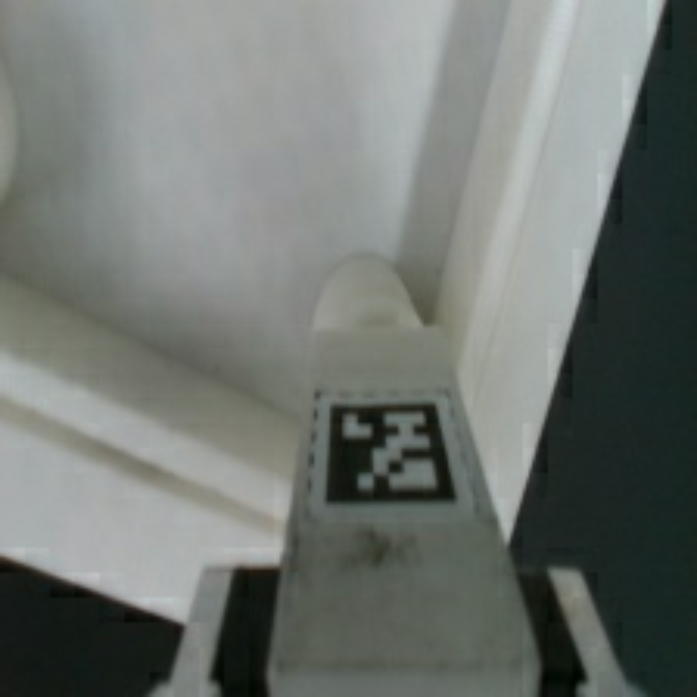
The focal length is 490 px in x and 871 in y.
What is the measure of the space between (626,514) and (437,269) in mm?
95

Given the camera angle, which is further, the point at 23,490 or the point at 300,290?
the point at 300,290

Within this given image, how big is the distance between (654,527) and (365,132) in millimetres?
139

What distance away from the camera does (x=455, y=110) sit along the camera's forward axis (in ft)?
0.473

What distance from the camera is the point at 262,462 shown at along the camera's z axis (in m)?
0.132

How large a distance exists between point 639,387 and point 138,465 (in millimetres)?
162

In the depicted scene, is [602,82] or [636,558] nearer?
[602,82]

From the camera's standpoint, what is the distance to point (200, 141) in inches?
5.36

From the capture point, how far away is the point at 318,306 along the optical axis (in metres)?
0.146

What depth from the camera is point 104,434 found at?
0.122 metres

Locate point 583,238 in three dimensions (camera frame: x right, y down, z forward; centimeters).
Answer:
(6.0, -1.5, 12.8)

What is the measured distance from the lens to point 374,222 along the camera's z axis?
0.147 m

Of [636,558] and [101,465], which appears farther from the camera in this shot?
[636,558]

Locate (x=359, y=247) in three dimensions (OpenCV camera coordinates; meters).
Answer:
(0.002, -0.016, 0.148)

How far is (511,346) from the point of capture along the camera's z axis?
131 millimetres

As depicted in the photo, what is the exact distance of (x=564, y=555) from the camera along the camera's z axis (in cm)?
18.2

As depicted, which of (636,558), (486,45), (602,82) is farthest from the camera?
(636,558)

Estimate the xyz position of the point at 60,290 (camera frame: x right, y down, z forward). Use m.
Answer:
(-0.082, -0.008, 0.138)

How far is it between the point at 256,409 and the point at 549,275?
8.5cm

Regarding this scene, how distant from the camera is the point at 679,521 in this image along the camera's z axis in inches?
7.36

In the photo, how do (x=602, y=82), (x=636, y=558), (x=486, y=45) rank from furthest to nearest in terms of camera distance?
(x=636, y=558) > (x=486, y=45) > (x=602, y=82)

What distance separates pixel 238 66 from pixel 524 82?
2.95 inches

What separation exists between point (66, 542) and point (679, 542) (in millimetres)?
209
